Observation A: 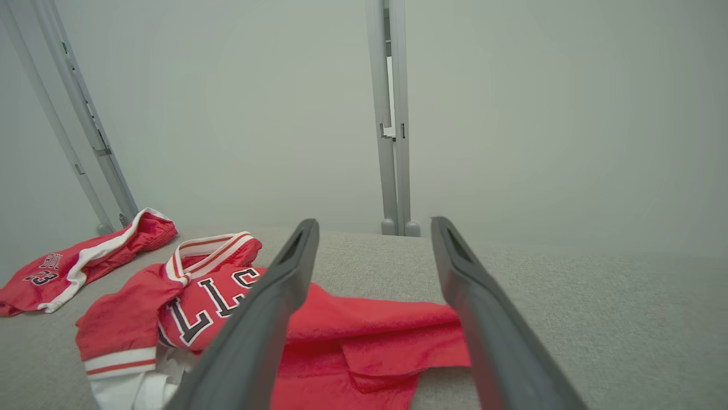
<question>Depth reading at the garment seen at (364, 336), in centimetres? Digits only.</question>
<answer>24.0</answer>
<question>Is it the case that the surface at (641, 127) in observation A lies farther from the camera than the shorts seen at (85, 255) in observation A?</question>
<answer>Yes</answer>
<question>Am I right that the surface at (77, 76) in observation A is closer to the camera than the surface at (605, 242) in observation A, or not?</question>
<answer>No</answer>
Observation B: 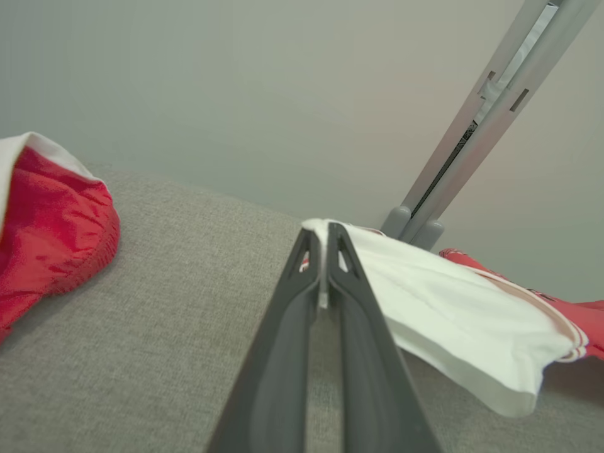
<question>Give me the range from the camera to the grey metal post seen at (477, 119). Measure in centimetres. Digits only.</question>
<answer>46.0</answer>
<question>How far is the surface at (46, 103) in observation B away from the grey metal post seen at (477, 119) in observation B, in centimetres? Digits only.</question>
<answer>74.7</answer>
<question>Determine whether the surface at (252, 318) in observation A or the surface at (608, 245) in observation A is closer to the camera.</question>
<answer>surface at (252, 318) in observation A</answer>
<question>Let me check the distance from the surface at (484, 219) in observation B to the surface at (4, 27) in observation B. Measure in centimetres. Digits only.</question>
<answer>88.6</answer>
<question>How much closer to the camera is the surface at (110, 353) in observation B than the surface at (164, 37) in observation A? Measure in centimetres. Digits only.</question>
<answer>60.0</answer>
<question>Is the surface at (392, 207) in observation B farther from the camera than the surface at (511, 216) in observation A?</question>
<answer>No</answer>
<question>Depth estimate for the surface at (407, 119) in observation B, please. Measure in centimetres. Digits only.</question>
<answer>47.8</answer>
